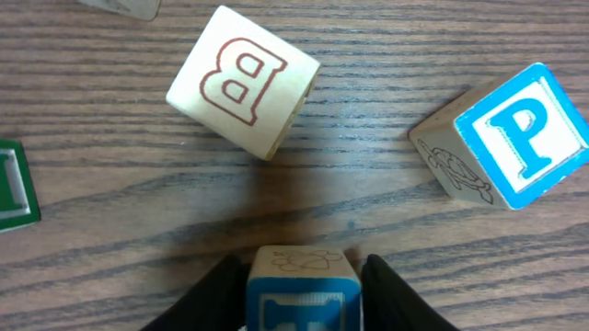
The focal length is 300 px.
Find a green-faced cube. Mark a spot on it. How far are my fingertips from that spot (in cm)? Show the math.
Where the fingertips would meet: at (292, 272), depth: about 9.5 cm
Green-faced cube: at (14, 184), depth: about 9.9 cm
Ahead = object depth - fingertip depth = 9.9 - 9.5 = 0.4 cm
Right of the fingertips: about -9.3 cm
Down from the fingertips: about -2.8 cm
Distance = sqrt(ahead^2 + right^2 + down^2) = sqrt(0.4^2 + (-9.3)^2 + (-2.8)^2) = 9.7 cm
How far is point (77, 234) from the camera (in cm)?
10.6
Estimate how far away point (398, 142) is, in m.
0.108
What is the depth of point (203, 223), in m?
0.107
